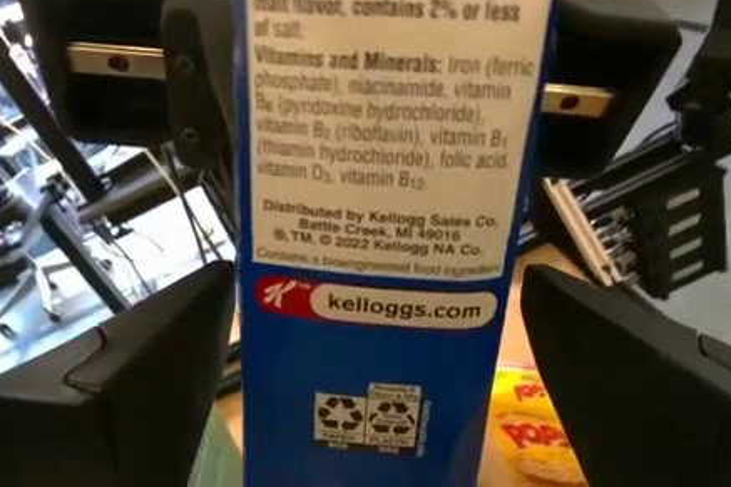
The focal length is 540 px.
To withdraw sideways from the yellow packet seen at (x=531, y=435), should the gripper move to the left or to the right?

left

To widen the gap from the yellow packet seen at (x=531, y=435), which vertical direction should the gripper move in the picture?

up

